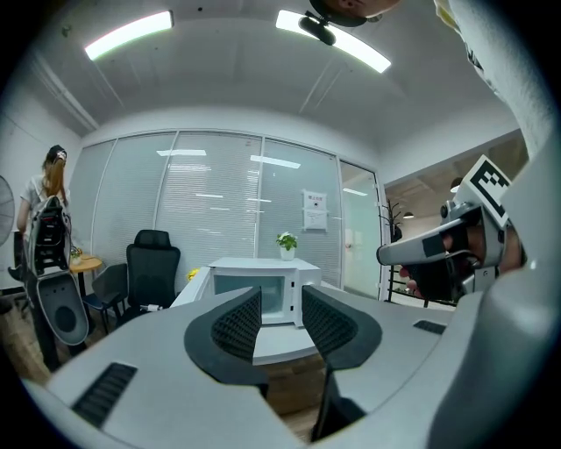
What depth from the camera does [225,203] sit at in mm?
1383

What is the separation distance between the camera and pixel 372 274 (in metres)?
2.060

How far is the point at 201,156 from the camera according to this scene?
1353 millimetres

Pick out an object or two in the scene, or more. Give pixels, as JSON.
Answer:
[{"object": "microwave", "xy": [264, 294]}]

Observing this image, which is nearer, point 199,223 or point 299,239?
point 199,223

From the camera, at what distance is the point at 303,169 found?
66.60 inches

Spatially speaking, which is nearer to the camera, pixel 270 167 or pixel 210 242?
pixel 210 242

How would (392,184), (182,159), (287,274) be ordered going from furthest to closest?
1. (392,184)
2. (182,159)
3. (287,274)

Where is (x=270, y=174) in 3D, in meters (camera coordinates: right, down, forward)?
(-0.130, -0.595, 1.556)

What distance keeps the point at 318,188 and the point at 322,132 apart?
104.0cm

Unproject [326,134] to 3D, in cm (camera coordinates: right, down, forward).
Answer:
(75.5, -148.5, 190.2)

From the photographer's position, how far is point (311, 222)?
5.350ft

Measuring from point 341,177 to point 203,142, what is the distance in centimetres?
195.7

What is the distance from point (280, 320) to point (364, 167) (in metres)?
2.597

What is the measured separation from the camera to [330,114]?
1989 mm

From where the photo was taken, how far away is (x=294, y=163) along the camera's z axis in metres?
1.663

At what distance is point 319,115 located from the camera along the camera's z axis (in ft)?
6.282

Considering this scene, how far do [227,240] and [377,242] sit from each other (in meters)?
2.430
